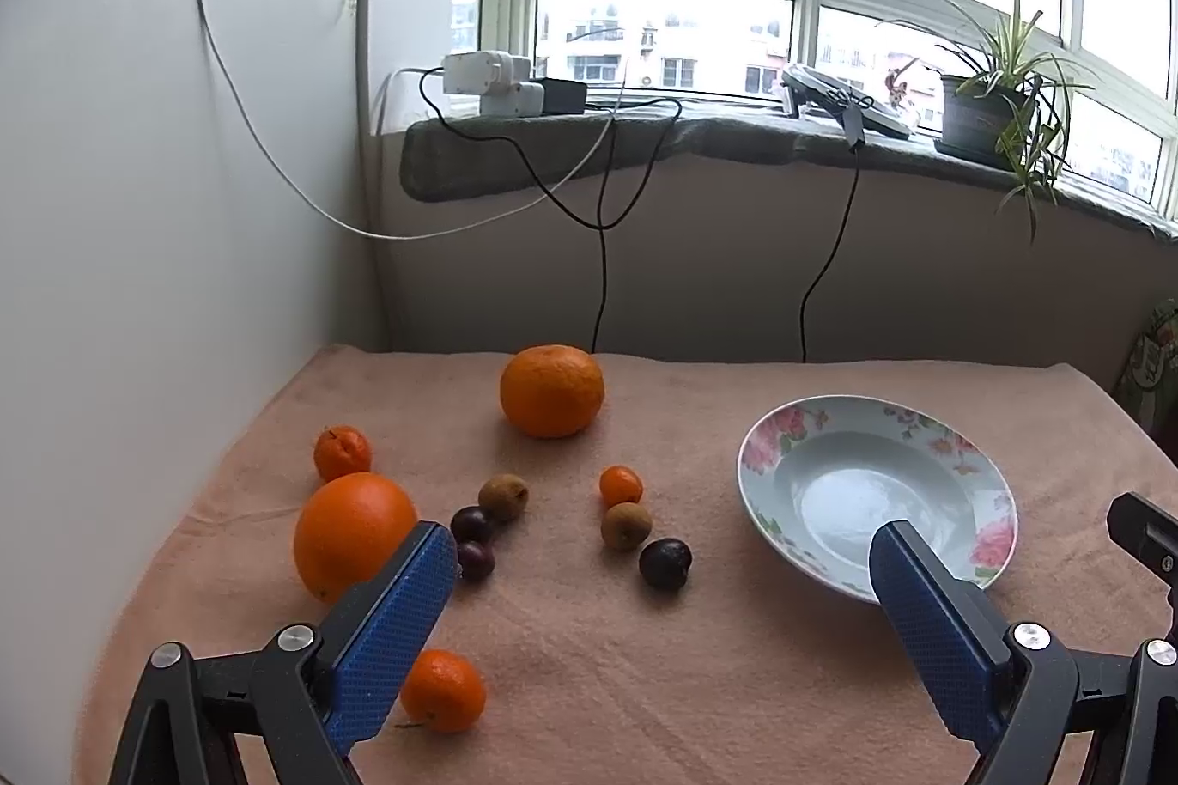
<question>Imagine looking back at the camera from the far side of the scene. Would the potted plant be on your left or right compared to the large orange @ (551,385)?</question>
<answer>left</answer>
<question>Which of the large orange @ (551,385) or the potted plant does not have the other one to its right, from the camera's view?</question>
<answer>the potted plant</answer>
